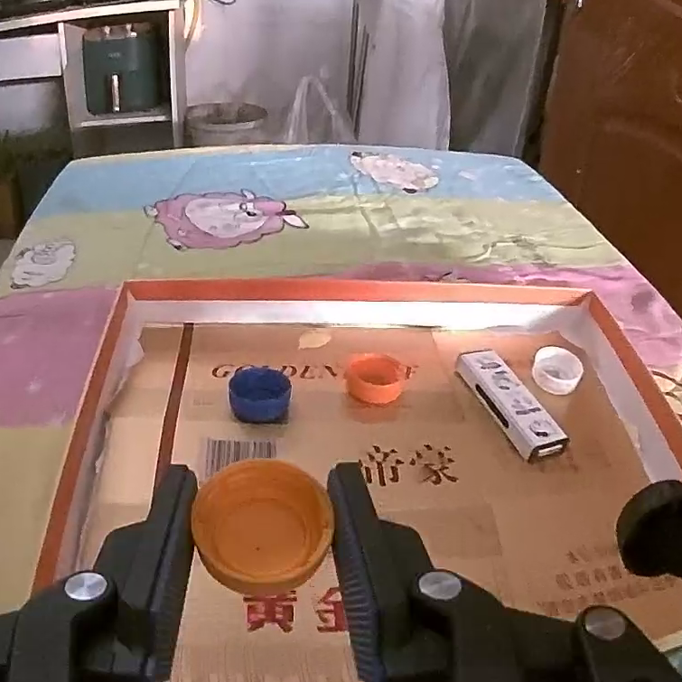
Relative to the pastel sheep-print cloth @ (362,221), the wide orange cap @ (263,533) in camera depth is closer.
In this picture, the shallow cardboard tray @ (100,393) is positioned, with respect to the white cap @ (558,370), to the left.
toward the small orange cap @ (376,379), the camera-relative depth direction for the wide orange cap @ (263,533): farther
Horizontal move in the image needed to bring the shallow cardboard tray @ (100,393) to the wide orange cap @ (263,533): right.
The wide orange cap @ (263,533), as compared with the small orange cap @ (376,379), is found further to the left in the image.
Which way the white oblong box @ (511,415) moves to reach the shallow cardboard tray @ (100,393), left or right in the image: left.
